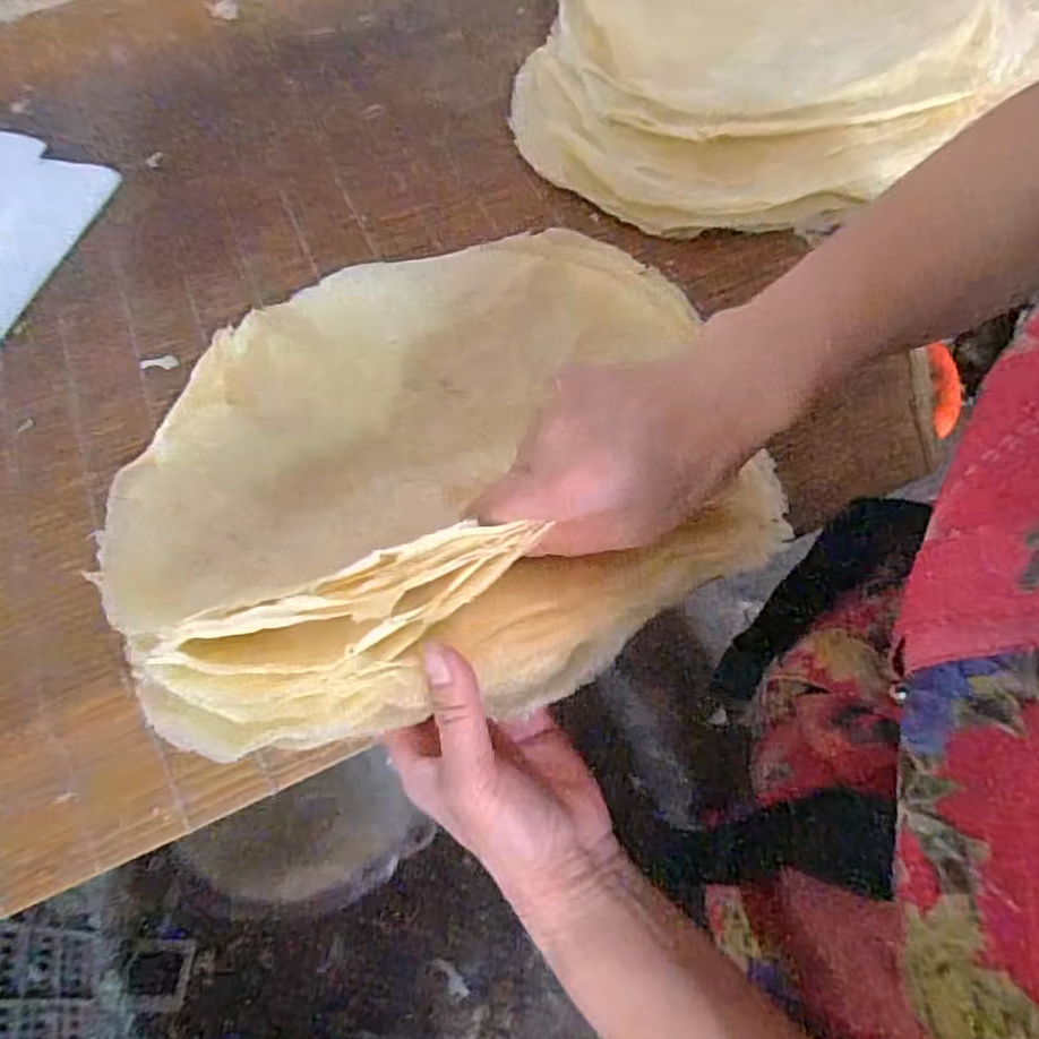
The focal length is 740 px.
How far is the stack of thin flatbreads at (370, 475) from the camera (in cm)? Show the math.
Edge pixels: (142, 711), (773, 461)
Physical size ≈ 37.8 cm
Apparent size = √((773 - 142)² + (711 - 461)²) = 679 px
Depth = focal length × physical size / apparent size = 740 × 37.8 / 679 = 41.2 cm
